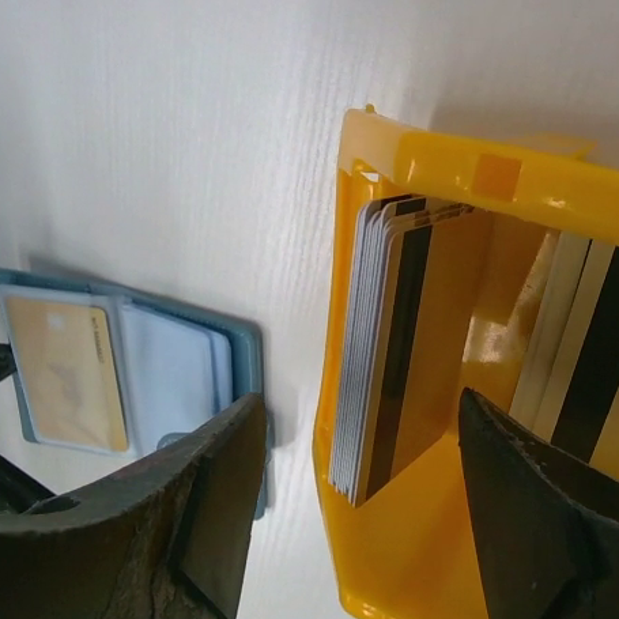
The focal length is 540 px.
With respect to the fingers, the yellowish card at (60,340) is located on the left.
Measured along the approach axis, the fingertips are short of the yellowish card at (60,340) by 71 mm.
